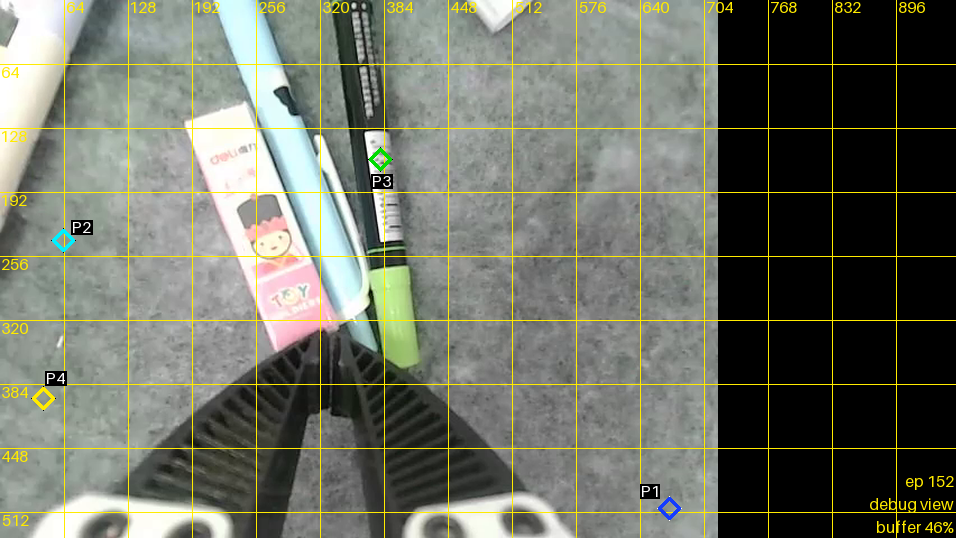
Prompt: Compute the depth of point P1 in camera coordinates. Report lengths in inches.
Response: 5.6 in

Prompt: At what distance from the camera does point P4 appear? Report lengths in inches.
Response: 5.0 in

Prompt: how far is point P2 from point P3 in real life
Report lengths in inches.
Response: 3.3 in

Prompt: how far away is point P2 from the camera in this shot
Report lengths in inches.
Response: 5.1 in

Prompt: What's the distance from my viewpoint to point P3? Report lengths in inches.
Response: 5.1 in

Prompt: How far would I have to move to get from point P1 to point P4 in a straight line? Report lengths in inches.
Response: 6.7 in

